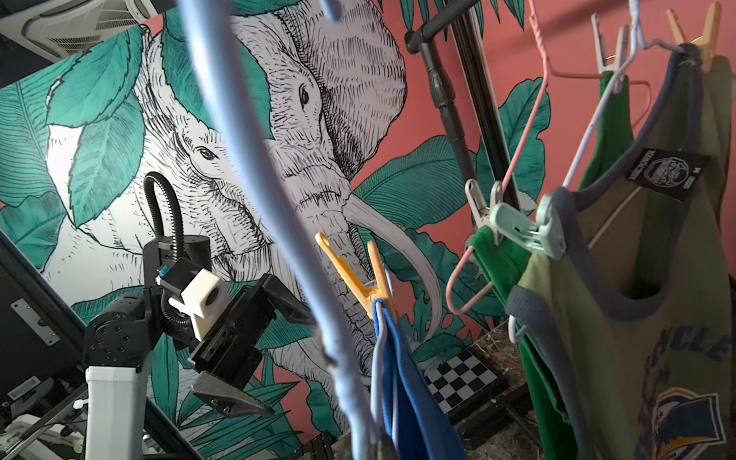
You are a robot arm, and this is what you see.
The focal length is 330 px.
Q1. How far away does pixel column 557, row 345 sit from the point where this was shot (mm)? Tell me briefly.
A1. From the viewpoint of this photo, pixel column 557, row 345 is 219 mm away.

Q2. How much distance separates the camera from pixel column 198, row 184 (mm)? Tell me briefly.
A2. Along the camera's viewing axis, pixel column 198, row 184 is 658 mm out.

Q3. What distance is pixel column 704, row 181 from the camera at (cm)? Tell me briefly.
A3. Pixel column 704, row 181 appears at a camera distance of 30.9 cm.

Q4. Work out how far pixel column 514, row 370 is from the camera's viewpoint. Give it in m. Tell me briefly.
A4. Seen from the camera, pixel column 514, row 370 lies at a depth of 0.765 m.

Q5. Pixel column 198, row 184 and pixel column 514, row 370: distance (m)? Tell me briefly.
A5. Taking depth into account, pixel column 198, row 184 and pixel column 514, row 370 are 0.806 m apart.

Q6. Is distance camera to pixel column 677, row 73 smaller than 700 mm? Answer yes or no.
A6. Yes

